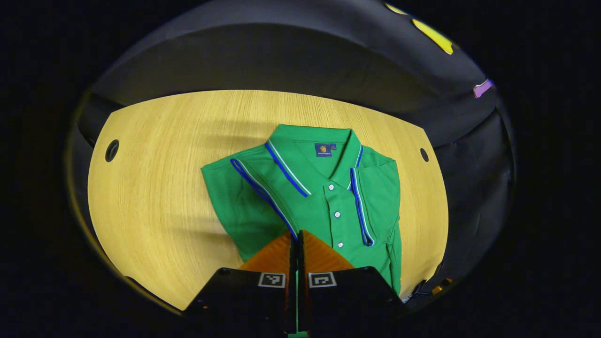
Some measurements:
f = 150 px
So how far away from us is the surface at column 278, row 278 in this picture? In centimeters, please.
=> 6.1 centimeters.
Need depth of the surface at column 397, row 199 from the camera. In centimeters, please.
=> Depth: 23.9 centimeters.
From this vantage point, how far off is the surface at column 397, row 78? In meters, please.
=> Around 0.211 meters.
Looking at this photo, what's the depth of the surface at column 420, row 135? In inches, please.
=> Looks like 16.0 inches.
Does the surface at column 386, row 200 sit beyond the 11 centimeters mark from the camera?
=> yes
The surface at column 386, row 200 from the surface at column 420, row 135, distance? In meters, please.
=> Best guess: 0.402 meters.
